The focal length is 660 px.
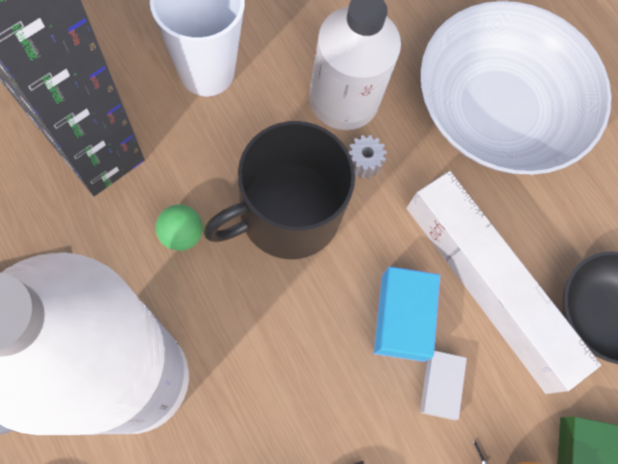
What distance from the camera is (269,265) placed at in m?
0.58

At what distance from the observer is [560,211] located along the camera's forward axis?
0.61 metres

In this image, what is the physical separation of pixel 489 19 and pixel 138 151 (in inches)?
13.92

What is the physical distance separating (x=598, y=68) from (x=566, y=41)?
0.04 meters

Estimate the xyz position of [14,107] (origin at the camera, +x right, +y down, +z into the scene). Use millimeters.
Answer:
(-272, -114, 600)

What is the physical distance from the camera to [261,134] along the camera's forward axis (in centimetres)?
51.7

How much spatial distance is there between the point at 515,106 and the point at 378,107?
136mm

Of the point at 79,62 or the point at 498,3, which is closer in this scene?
the point at 79,62

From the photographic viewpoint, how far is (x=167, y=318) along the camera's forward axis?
0.56 metres

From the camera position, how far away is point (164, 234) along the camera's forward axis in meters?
0.54

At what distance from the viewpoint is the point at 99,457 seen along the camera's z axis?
0.52 m

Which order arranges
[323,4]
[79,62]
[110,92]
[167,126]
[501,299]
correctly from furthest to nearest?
1. [323,4]
2. [167,126]
3. [501,299]
4. [110,92]
5. [79,62]

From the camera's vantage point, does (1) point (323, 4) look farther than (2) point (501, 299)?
Yes

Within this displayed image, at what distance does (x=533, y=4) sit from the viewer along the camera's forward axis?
0.68m

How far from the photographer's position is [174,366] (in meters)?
0.44

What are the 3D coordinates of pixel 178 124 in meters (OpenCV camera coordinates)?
(-0.122, -0.100, 0.608)

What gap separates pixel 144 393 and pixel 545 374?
338 millimetres
